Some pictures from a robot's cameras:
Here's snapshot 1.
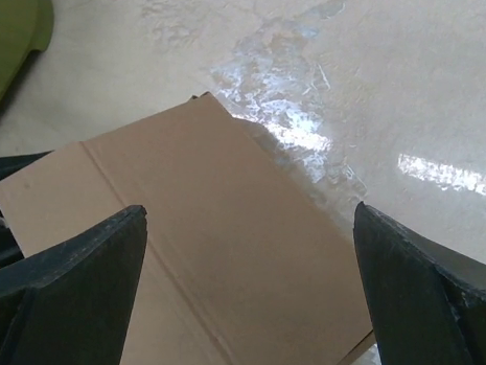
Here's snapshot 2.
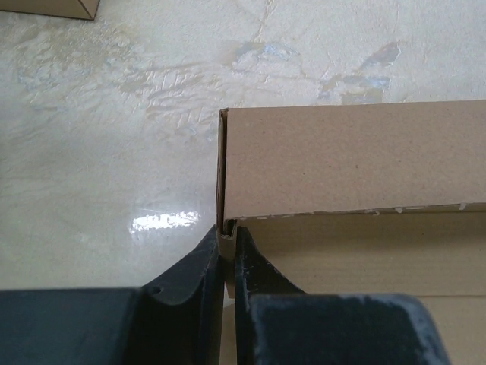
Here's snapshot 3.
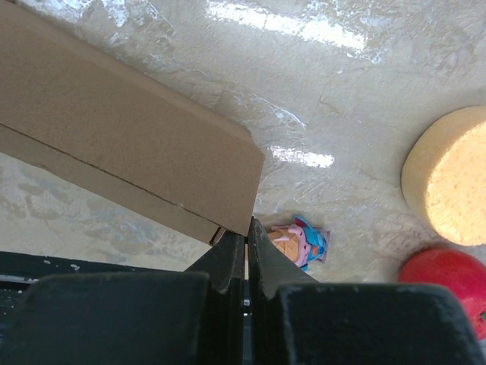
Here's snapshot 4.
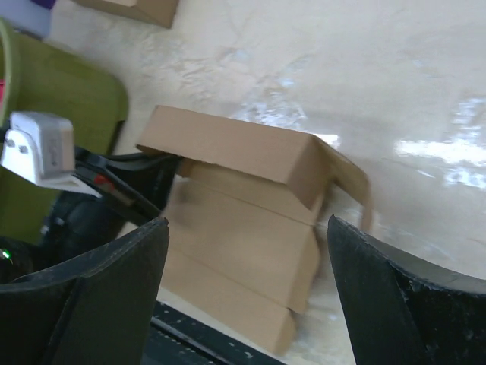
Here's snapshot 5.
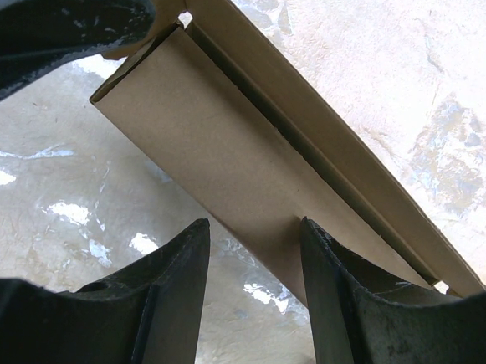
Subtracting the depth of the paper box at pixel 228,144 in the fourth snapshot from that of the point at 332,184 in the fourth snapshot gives 4.8 centimetres.
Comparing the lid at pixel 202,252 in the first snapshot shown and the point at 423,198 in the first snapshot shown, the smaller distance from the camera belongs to the lid at pixel 202,252 in the first snapshot shown.
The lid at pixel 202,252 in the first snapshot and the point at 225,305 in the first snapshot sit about 2.9 centimetres from each other.
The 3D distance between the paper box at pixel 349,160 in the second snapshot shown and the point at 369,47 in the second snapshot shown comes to 15.6 centimetres.
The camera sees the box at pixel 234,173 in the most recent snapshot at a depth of 14.4 centimetres.
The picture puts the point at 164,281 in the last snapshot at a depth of 8.0 centimetres.
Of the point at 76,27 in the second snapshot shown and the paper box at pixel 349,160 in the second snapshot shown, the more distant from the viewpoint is the point at 76,27 in the second snapshot shown.
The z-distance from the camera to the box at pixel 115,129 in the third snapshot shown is 12.3 centimetres.
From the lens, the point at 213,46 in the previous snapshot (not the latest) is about 38.4 centimetres away.
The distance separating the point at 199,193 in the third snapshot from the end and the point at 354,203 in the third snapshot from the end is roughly 18.6 centimetres.
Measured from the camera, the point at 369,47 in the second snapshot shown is 21.0 centimetres away.
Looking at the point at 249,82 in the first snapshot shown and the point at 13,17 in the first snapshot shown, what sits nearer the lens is the point at 249,82 in the first snapshot shown.
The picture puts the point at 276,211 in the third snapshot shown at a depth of 26.6 centimetres.
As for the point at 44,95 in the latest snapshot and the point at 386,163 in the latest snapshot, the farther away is the point at 386,163 in the latest snapshot.
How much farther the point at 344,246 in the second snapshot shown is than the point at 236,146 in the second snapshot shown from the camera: 7.1 centimetres.
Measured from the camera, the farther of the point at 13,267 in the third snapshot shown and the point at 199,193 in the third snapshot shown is the point at 13,267 in the third snapshot shown.
